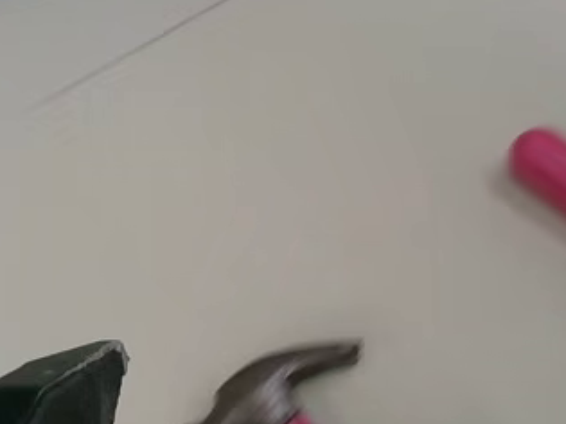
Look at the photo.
1. Identify the one closer to the camera: point column 78, row 88 or point column 342, row 347.
point column 342, row 347
2. Can you estimate how far point column 392, row 385 is from point column 97, row 65? Answer in centimetres. Roughly is fine.
21
3. Find the distance between point column 97, row 65 and the camera. Answer in centimetres. Roughly is fine.
35
4. Which one is more distant from the lens: point column 290, row 403 or point column 114, row 369?
point column 290, row 403
5. Which of the two, point column 392, row 385 or point column 17, row 101, is further from the camera?
point column 17, row 101
